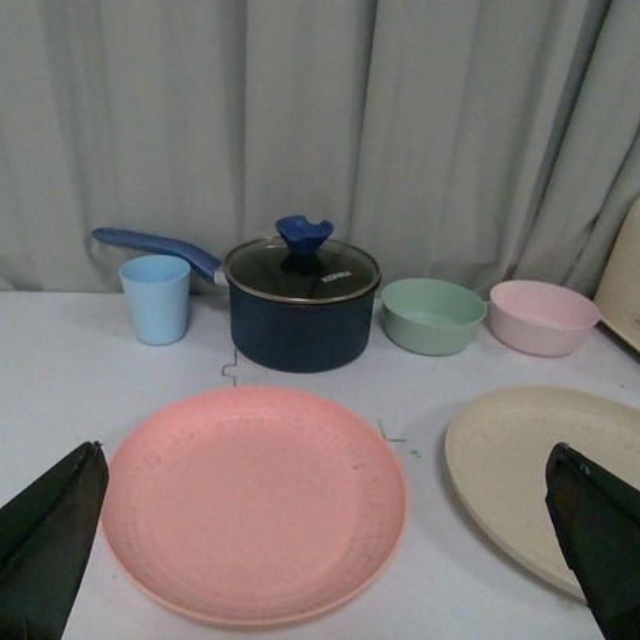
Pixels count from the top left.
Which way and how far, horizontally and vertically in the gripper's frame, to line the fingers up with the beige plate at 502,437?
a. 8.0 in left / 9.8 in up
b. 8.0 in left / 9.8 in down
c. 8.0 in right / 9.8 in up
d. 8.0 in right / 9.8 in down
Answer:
d.
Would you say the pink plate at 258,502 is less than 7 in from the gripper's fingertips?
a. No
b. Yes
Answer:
a.
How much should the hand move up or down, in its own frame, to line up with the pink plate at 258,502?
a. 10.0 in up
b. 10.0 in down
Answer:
b.
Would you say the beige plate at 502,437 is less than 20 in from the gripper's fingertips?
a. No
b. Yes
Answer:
b.
